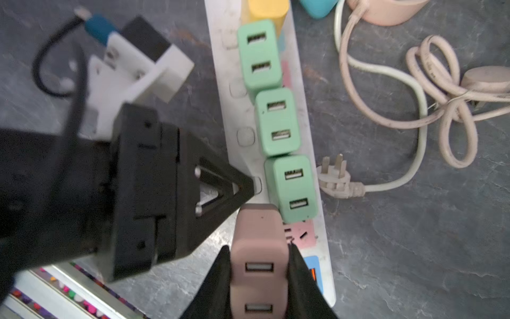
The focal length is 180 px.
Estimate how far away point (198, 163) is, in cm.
10.8
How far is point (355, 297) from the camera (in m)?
0.194
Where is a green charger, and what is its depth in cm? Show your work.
Position in the image: (289, 177)
Opposite edges: (285, 156), (297, 221)
Span in the image = sqrt((297 - 285)^2 + (221 - 156)^2) = 66 px
Actual span: about 4.6 cm
Depth = focal length * actual span / span in the image = 180 * 4.6 / 66 = 12.5 cm
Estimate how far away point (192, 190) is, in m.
0.102
